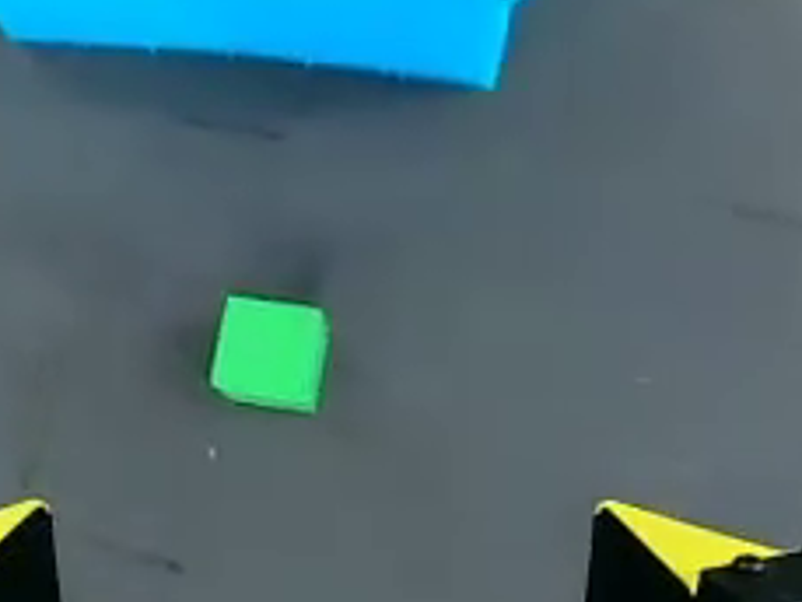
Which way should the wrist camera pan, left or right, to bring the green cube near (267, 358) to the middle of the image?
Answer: left
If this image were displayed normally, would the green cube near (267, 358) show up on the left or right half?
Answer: left
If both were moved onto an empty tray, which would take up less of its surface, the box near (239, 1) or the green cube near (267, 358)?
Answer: the green cube
